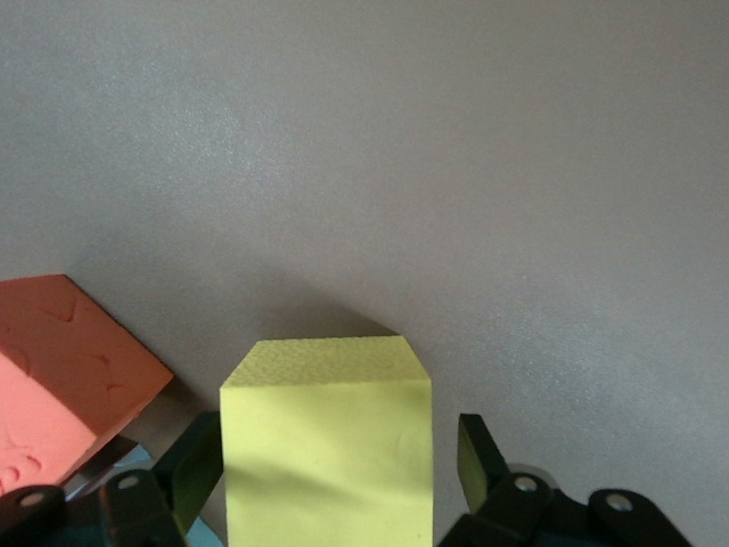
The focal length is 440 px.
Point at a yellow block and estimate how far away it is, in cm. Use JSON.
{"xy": [327, 426], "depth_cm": 12.5}
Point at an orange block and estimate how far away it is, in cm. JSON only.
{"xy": [80, 376], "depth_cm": 13.9}
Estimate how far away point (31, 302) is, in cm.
14.9
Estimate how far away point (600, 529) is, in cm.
9.5
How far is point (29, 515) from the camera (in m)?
0.093
